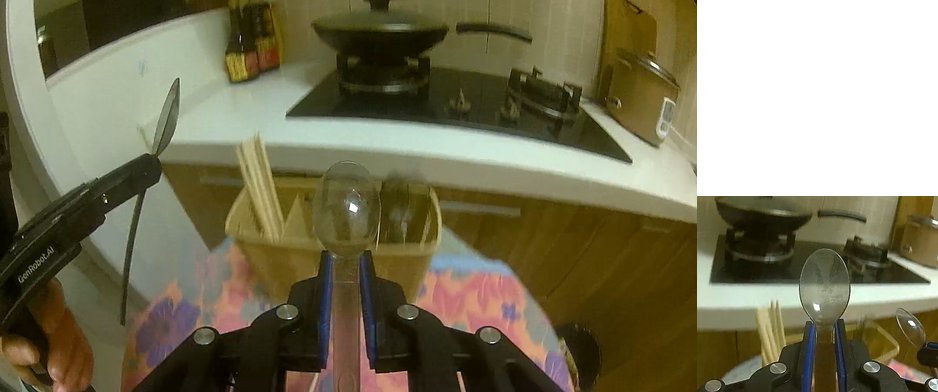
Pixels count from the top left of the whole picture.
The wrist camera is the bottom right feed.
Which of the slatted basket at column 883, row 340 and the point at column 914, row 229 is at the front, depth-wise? the slatted basket at column 883, row 340
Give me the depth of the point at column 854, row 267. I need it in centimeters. 62 cm
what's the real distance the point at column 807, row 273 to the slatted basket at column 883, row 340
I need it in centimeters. 22 cm
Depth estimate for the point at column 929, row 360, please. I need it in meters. 0.17 m
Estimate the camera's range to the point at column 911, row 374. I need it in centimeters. 43 cm
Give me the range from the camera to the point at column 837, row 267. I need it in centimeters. 14 cm
